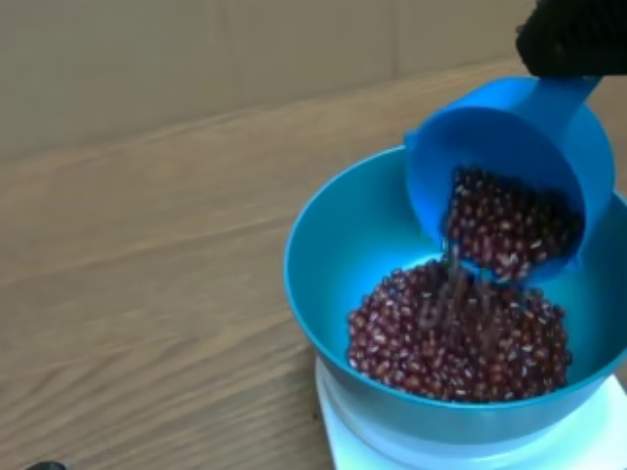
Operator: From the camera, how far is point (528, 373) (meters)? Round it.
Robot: Approximately 0.28 m
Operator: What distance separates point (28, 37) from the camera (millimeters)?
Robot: Approximately 535 mm
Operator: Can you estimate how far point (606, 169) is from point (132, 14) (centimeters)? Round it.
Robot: Approximately 42 cm
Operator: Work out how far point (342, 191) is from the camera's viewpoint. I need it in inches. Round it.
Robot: Approximately 13 in
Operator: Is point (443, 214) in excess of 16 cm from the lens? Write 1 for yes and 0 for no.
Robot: 1
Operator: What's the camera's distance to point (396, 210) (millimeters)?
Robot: Approximately 356 mm
